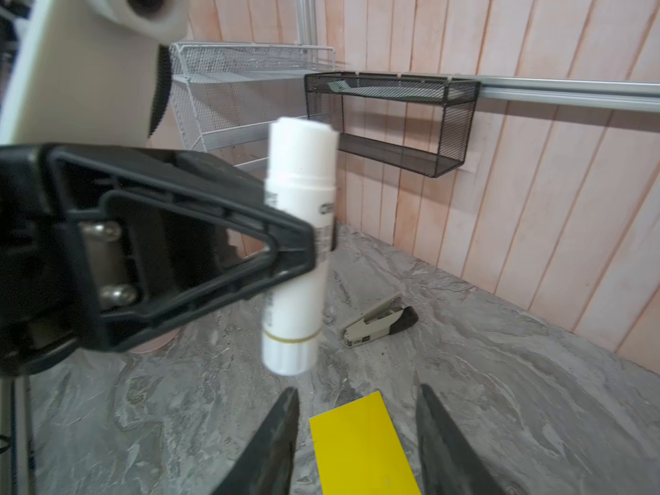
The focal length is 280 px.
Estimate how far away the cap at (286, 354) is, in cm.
11.4
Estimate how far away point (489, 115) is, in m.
0.511
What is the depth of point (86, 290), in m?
0.091
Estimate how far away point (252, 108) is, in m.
0.670
